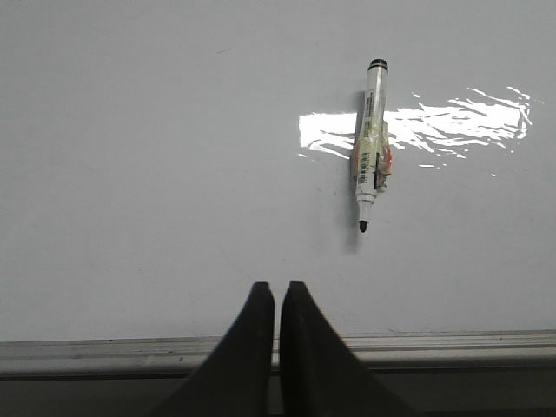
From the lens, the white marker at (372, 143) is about 30.6 cm away.
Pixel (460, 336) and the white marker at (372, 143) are 14.4 cm apart.
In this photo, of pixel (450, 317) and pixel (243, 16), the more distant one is pixel (243, 16).
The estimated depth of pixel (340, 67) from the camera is 35.9 cm.
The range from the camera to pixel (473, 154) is 33.5 cm.
